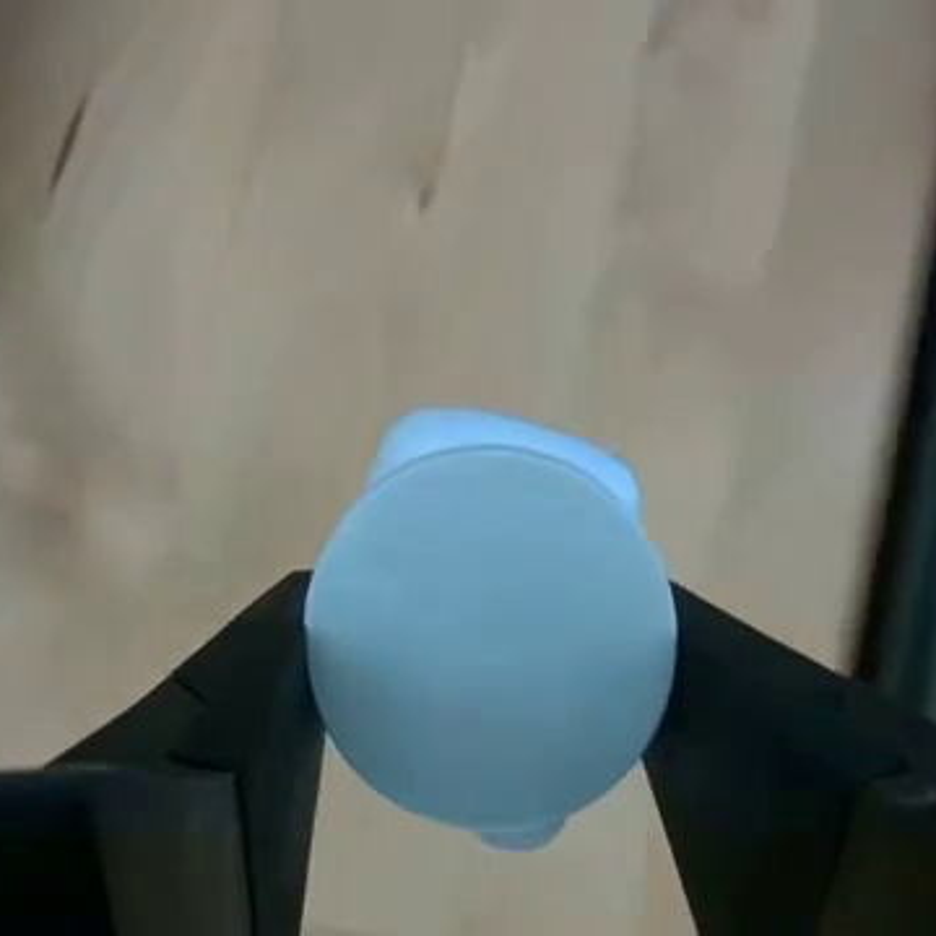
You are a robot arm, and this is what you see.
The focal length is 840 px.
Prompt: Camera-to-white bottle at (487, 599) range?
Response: I'd say 8.8 cm.

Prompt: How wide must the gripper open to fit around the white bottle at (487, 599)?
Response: Approximately 3.9 cm.

